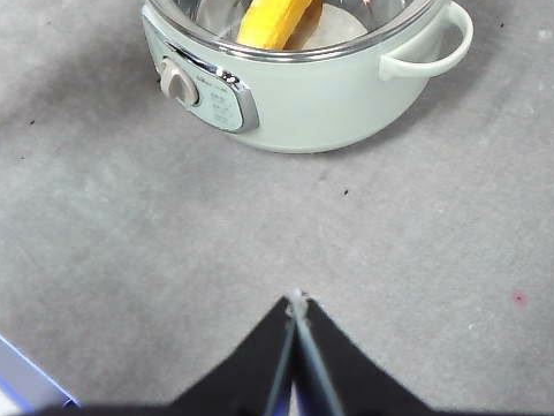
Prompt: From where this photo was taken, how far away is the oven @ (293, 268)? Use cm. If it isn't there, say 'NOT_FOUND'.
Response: NOT_FOUND

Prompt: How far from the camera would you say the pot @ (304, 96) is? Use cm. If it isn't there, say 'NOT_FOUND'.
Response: 36.8 cm

